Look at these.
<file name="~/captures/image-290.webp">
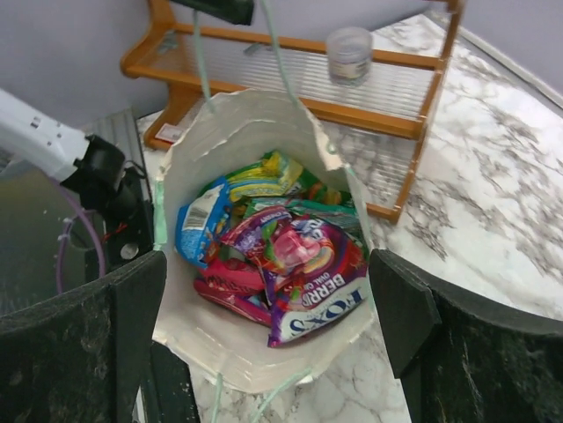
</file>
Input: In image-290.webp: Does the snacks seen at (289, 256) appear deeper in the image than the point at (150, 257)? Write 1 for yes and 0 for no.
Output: 1
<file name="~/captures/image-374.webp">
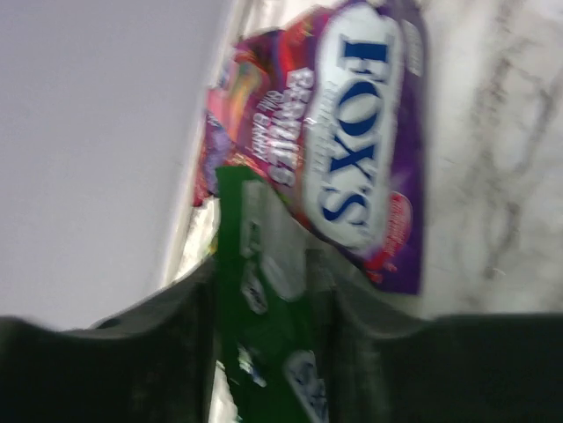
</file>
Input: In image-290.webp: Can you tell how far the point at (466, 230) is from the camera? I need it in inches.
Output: 19.6
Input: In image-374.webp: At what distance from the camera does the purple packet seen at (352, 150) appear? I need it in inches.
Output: 5.4
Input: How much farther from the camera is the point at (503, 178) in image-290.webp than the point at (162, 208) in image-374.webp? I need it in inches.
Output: 7.2
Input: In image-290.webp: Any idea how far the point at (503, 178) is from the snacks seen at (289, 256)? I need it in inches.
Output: 16.6
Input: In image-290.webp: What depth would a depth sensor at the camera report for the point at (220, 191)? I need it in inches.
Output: 14.2
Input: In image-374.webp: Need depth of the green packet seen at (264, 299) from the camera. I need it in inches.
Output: 4.3
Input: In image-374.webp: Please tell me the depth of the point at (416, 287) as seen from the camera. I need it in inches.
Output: 6.0
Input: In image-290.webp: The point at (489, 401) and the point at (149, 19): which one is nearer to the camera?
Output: point at (489, 401)
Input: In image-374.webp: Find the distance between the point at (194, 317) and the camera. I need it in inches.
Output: 3.3
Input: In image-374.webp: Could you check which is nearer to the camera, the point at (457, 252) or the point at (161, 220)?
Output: point at (457, 252)
